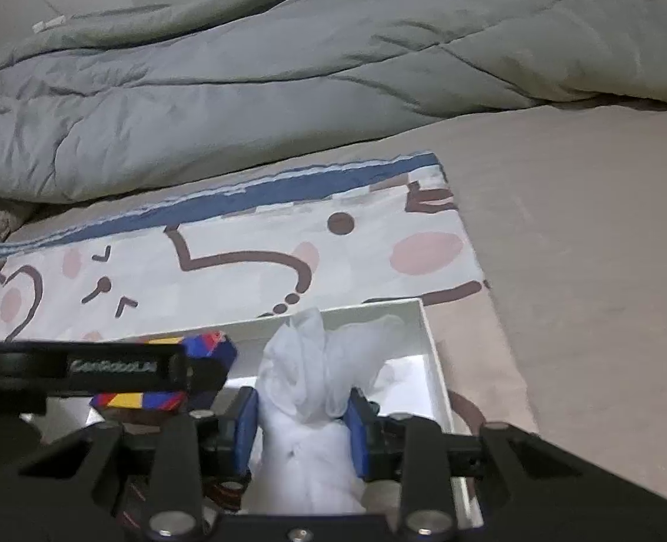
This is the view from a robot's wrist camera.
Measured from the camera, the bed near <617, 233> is 13.9 inches away.
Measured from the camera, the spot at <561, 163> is 18.1 inches away.
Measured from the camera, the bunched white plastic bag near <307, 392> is 5.0 inches away.
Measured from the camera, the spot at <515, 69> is 21.1 inches away.
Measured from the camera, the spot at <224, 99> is 22.6 inches away.
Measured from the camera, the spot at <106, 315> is 15.3 inches away.
